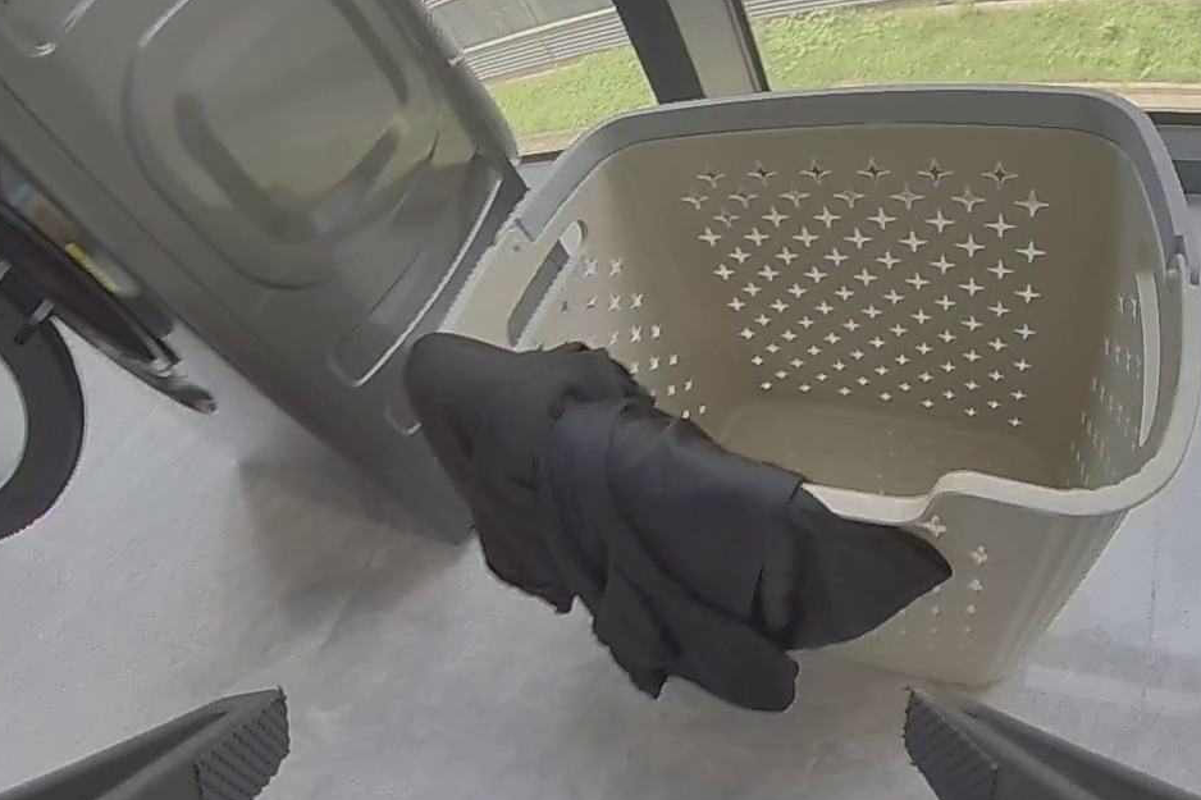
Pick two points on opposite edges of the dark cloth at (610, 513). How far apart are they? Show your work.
True span: about 27.5 cm
Edge pixels: (408, 396), (831, 642)
Span in pixels = sqrt((831 - 408)^2 + (642 - 396)^2) = 489 px
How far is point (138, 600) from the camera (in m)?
0.972
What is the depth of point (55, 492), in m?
0.819
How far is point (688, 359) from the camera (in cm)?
61.2
